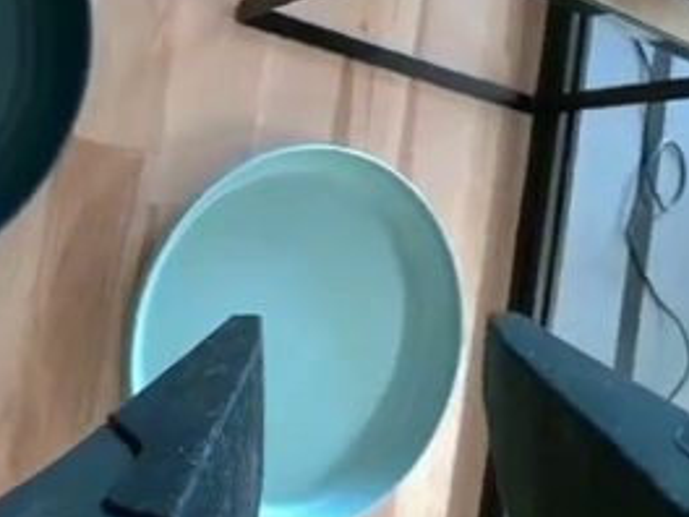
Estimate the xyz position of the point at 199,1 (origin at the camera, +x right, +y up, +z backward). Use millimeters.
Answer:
(-66, 116, -373)

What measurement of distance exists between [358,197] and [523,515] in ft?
1.112

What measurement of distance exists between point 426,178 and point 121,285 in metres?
0.181

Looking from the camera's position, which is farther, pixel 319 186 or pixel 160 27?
pixel 319 186

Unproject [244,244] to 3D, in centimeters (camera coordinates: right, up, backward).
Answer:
(-4.8, 0.7, -39.7)

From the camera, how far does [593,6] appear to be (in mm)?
309

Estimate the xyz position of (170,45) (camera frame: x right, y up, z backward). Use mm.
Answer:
(-77, 94, -367)

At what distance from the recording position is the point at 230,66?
38.6 cm

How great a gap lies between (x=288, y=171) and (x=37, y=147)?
0.412ft

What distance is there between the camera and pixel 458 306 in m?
0.458

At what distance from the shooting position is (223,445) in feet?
0.233

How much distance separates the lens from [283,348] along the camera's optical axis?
16.40 inches

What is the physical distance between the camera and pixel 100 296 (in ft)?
1.179

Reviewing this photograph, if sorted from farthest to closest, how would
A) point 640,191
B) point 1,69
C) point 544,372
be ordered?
1. point 640,191
2. point 1,69
3. point 544,372

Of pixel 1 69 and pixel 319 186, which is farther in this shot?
pixel 319 186

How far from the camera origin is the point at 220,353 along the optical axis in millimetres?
90

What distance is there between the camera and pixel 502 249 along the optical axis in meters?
0.502

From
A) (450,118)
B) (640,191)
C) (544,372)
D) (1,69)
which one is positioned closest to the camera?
(544,372)

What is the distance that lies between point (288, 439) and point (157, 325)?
0.095 m

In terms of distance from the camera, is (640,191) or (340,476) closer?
(340,476)

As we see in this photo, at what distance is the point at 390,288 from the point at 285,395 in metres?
0.081

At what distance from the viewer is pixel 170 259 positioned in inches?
14.74

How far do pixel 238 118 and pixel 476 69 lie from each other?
15.7 cm
